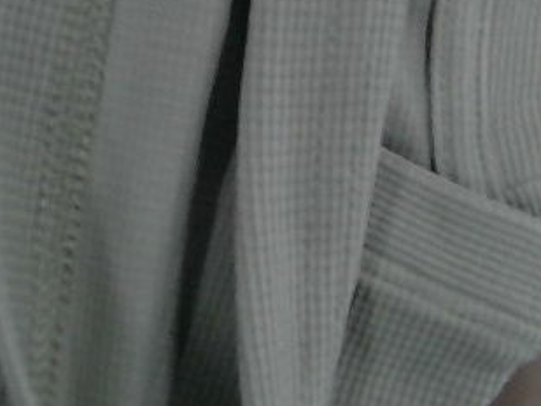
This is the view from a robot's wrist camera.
Guess how far the spot at pixel (384, 51) is from the lens. Answer in cm. Use a full sentence.
Answer:
The scene depth at the spot at pixel (384, 51) is 14.2 centimeters.
Find the real distance, not the image one, between the spot at pixel (307, 95) and the spot at pixel (384, 51). Answer in cm. Use a full sentence.
Answer:
Measured point to point, the spot at pixel (307, 95) and the spot at pixel (384, 51) are 1.6 centimeters apart.
What's the distance from my viewpoint to the spot at pixel (167, 252)? Answer in cm. Use a full sentence.
Answer:
In camera coordinates, the spot at pixel (167, 252) has a depth of 13.9 centimeters.
camera to the spot at pixel (307, 95) distance pls
Answer in cm. Use a full sentence.
Answer:
The camera is separated from the spot at pixel (307, 95) by 14.1 centimeters.
